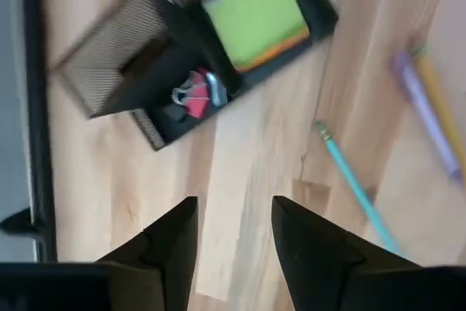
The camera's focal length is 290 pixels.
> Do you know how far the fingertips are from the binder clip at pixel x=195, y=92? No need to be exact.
I'd put it at 21 centimeters.
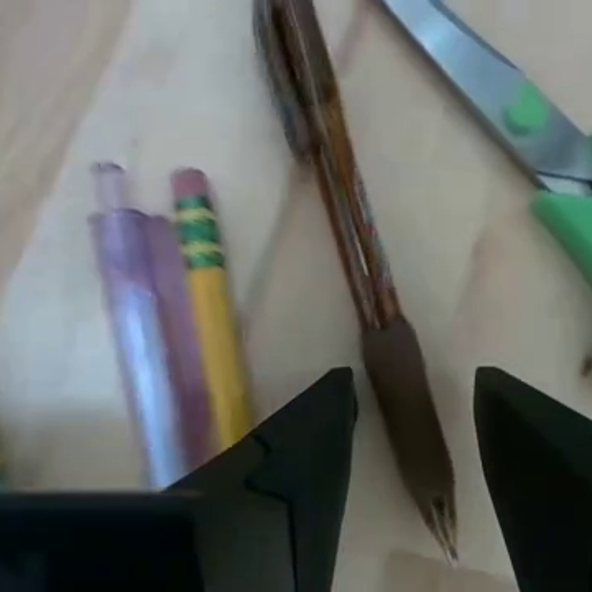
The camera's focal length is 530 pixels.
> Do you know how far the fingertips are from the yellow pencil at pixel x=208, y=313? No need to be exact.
I'd put it at 4 centimeters.
